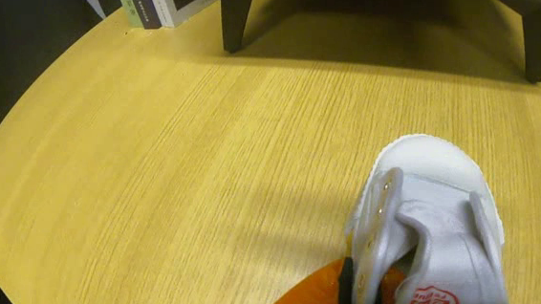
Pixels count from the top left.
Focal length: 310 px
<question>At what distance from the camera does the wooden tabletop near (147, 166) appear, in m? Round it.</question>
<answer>Maybe 0.27 m.</answer>
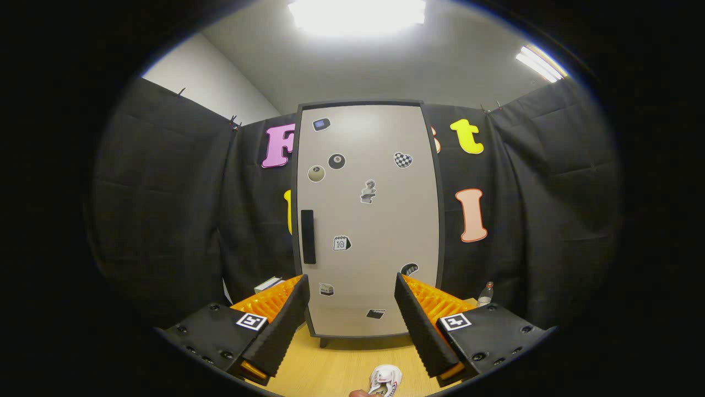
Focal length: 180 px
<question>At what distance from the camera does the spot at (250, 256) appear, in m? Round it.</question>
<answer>Maybe 0.90 m.</answer>
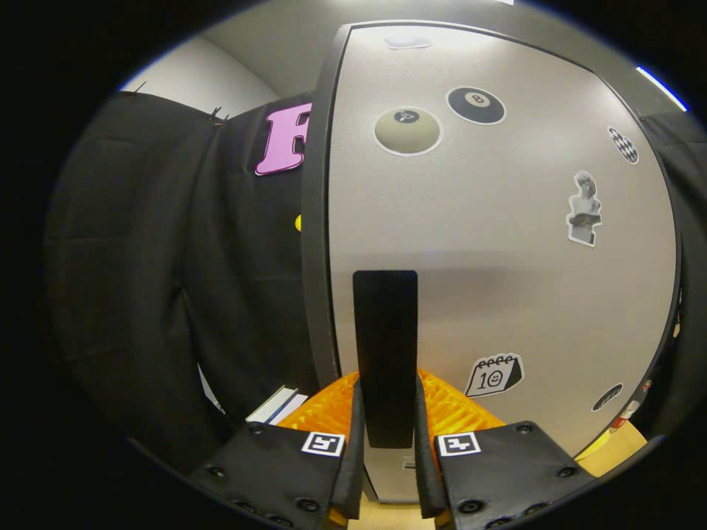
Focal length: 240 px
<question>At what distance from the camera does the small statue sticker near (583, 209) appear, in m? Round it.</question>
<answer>Maybe 0.11 m.</answer>
